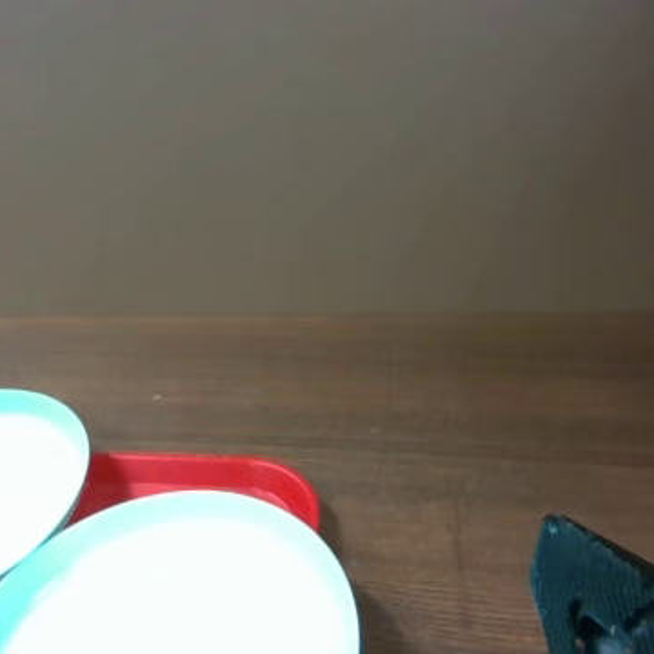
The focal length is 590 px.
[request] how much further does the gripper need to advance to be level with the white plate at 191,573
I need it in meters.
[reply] 0.155 m
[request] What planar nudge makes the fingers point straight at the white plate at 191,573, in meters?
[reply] Left by 0.031 m, down by 0.176 m
